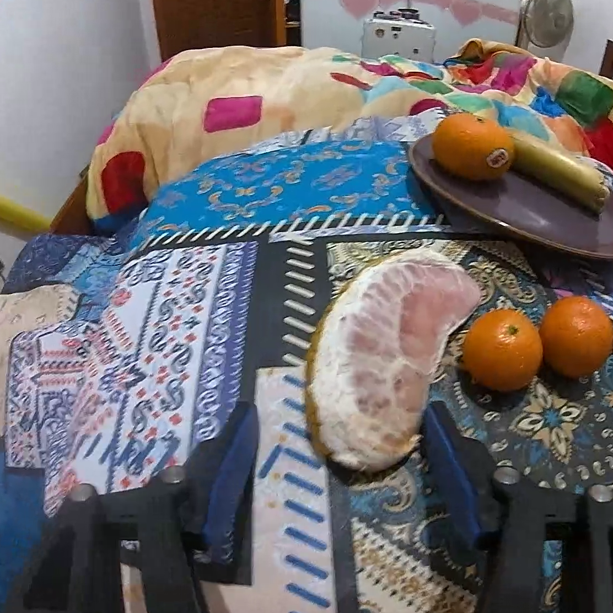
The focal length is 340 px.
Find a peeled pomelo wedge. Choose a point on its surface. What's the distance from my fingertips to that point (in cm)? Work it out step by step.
Where the fingertips would meet: at (341, 410), depth ≈ 13.1 cm
Peeled pomelo wedge: at (378, 341), depth ≈ 12.5 cm
Ahead = object depth - fingertip depth = 12.5 - 13.1 = -0.6 cm
Right of the fingertips ≈ 1.4 cm
Down from the fingertips ≈ -2.8 cm
Straight-line distance = √(ahead² + right² + down²) = √((-0.6)² + 1.4² + (-2.8)²) = 3.2 cm
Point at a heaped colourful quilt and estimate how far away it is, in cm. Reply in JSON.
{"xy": [207, 105], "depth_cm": 43.6}
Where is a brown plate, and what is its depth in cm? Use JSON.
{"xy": [516, 204], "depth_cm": 21.4}
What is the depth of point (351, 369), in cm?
11.6
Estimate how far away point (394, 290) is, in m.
0.138
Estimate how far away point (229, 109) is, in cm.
42.9
